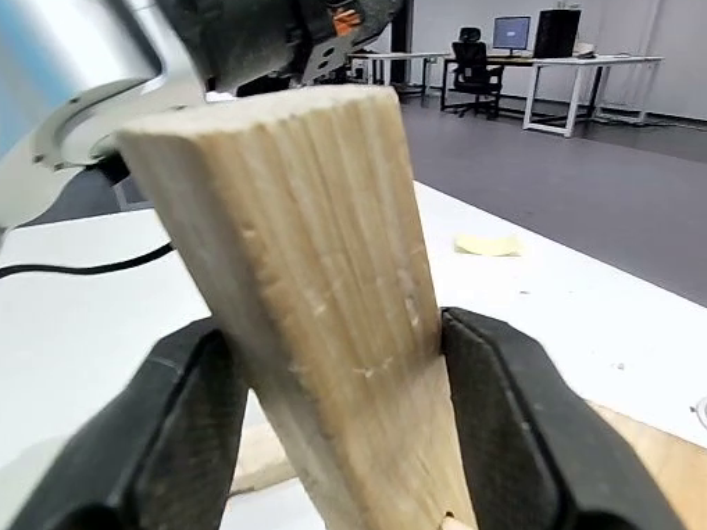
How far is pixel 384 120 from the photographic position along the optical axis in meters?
0.078

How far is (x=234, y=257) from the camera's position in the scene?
6.4 centimetres

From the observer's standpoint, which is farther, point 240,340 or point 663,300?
point 663,300

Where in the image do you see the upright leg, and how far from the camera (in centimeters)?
(327, 296), 7.0 centimeters

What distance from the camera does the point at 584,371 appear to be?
13.32 inches

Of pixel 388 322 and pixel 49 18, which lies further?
pixel 49 18

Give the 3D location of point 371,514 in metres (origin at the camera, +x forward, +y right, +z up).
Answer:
(0.082, 0.004, -0.050)

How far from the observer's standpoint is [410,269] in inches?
3.33

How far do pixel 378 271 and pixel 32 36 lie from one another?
13.7 cm

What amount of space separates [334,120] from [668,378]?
37.6cm

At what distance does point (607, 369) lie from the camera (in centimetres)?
33.9

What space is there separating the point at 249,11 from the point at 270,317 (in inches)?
5.67

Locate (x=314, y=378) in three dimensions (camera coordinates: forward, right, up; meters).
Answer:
(0.070, -0.007, -0.019)

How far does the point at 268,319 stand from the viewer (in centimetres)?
6.6

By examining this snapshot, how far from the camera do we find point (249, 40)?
0.553 ft

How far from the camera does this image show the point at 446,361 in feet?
0.299

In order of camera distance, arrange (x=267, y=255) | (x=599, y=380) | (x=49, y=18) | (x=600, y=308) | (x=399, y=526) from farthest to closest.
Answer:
(x=600, y=308), (x=599, y=380), (x=49, y=18), (x=399, y=526), (x=267, y=255)

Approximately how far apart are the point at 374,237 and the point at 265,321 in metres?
0.025
